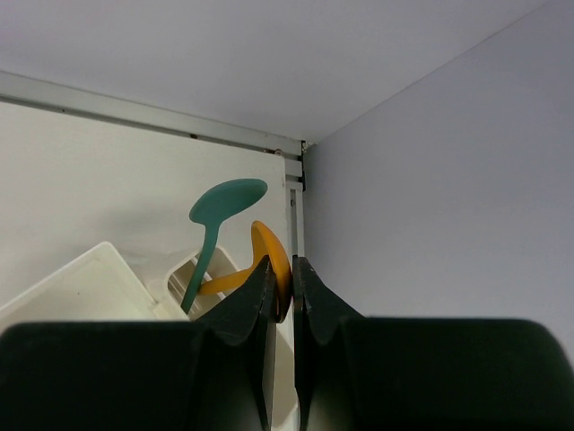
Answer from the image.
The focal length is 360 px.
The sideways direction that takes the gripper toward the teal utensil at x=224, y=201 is left.
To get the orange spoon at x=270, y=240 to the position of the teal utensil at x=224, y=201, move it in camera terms 2.5 cm left, 1.7 cm up and 3.9 cm forward.
